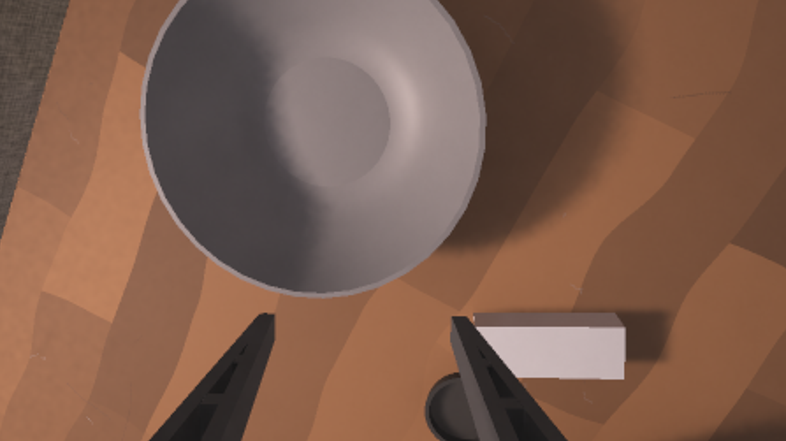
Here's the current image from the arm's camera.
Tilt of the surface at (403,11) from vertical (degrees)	35
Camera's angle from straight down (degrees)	17
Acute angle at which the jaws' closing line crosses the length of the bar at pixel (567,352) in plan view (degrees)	5
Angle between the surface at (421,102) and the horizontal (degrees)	38
